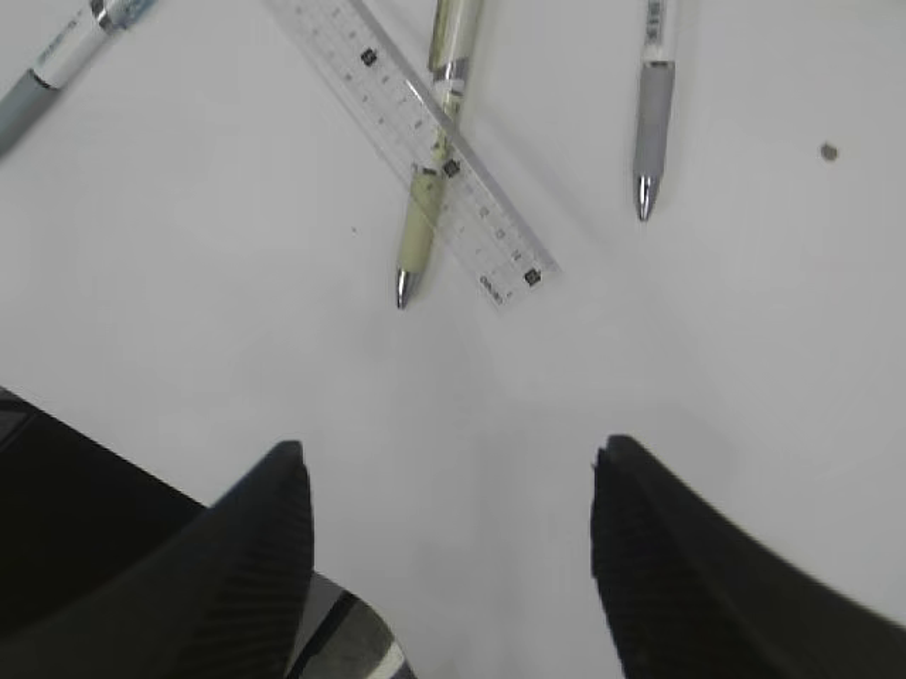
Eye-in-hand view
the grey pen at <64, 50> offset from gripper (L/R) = Left: 14 cm.
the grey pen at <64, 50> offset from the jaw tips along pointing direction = 18 cm.
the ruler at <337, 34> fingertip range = 20 cm.
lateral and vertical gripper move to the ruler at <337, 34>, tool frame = Left: 4 cm; up: 6 cm.
